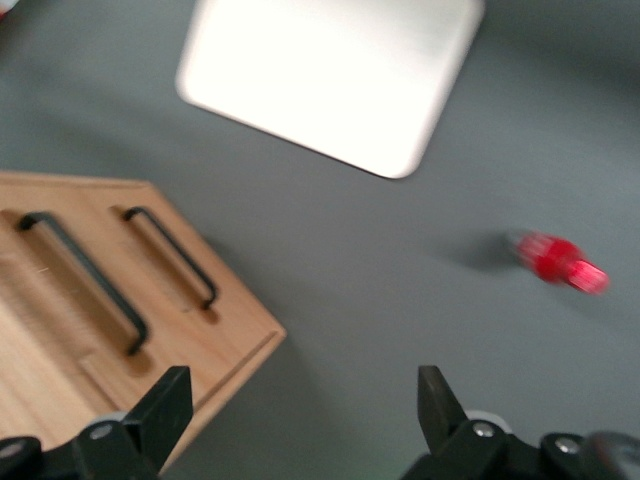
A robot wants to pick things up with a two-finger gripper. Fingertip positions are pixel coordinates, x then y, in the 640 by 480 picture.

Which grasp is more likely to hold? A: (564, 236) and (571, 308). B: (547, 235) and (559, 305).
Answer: A

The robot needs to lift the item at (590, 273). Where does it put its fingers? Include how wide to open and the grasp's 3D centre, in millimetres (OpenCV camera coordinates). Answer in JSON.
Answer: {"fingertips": [[565, 304], [574, 237]], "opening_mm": 72, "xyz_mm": [258, 32, 402]}

